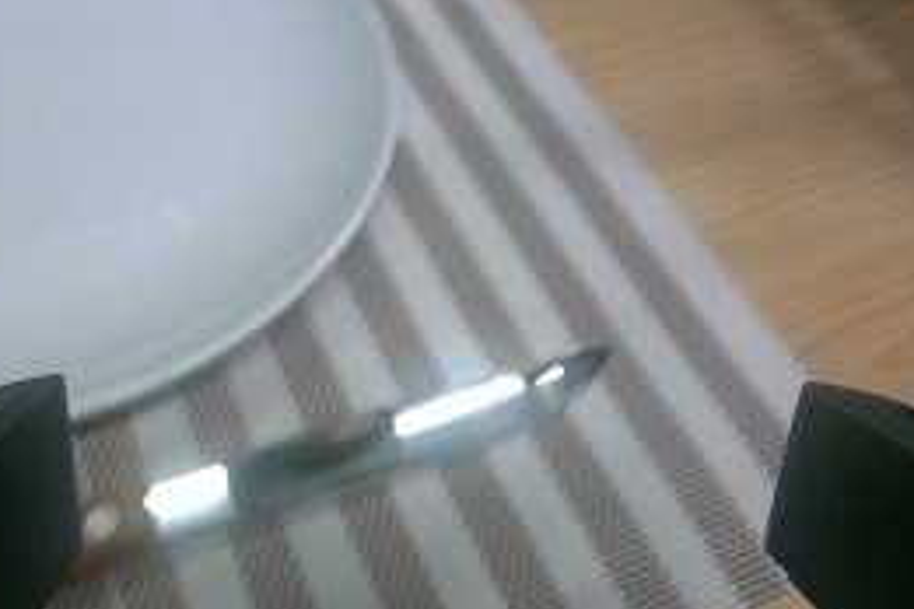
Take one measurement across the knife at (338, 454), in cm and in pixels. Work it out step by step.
Real size ≈ 1.3 cm
Edges: (330, 428), (349, 488)
Size in the image = sqrt((349 - 330)^2 + (488 - 428)^2) = 63 px
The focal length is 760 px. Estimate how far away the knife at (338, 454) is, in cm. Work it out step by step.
Depth = focal length * real size / size in the image = 760 * 1.3 / 63 = 15.7 cm
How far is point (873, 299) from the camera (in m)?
0.193
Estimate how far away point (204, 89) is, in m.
0.206
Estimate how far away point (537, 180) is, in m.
0.204
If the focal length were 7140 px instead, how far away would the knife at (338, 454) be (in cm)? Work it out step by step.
Depth = focal length * real size / size in the image = 7140 * 1.3 / 63 = 147.3 cm
